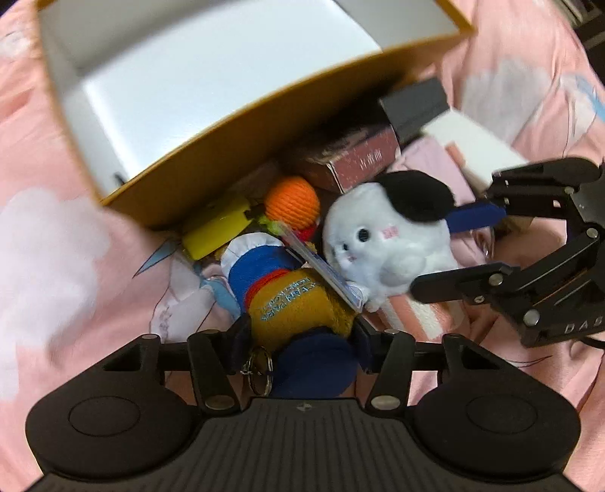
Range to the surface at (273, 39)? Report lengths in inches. It's roughly 8.6 in from the lens.
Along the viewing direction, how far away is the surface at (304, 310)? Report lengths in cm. It's 12.7 cm away.
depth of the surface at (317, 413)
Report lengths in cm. The surface at (317, 413) sits about 5.8 cm away.
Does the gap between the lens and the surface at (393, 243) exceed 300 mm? No.
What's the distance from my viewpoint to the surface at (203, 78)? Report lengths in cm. 20.3 cm or so.
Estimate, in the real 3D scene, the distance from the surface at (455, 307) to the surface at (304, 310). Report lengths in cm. It comes to 10.1 cm.
